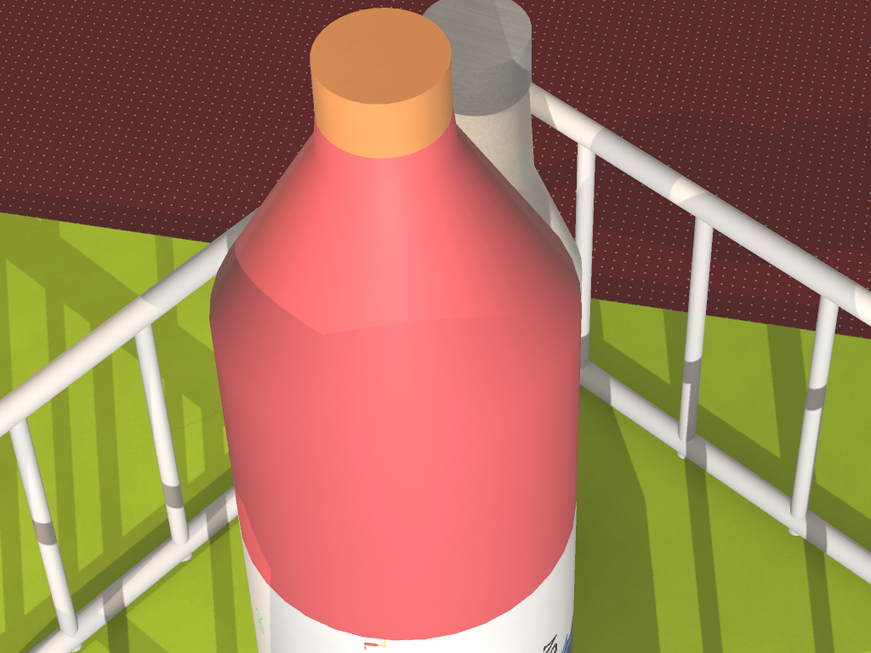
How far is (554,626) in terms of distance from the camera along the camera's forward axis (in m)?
0.632

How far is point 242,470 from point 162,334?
0.296 m

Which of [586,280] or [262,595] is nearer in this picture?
[262,595]

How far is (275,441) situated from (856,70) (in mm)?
1454

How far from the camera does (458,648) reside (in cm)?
60.4

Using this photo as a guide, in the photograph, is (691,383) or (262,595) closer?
(262,595)

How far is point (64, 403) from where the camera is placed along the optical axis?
2.794ft

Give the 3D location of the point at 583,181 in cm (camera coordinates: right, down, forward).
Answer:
(4.7, -4.7, 77.3)

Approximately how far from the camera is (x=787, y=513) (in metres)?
0.800

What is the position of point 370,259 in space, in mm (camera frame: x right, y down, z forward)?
(-14, -15, 524)

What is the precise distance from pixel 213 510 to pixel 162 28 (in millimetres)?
1237

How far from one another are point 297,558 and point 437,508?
46 millimetres

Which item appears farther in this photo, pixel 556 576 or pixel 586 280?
pixel 586 280

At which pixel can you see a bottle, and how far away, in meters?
(400, 374), 0.533 meters

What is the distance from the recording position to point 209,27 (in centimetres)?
199.4

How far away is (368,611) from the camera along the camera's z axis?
23.23 inches

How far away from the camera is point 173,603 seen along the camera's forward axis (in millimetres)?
794

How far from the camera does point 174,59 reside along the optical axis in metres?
1.970
